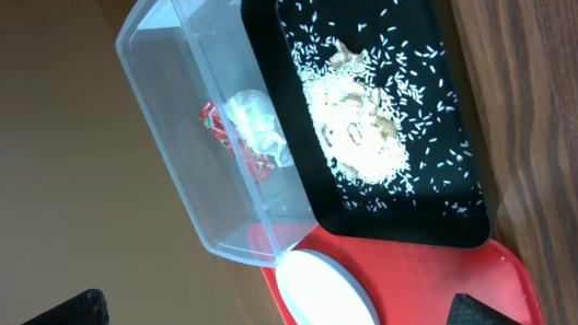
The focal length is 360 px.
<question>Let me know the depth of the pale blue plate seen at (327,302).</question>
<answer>~52.0 centimeters</answer>
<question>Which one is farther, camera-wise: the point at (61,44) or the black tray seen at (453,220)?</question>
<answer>the point at (61,44)</answer>
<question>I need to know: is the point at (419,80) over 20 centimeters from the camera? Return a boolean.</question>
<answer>true</answer>
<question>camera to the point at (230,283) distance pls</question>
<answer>~76.9 centimeters</answer>
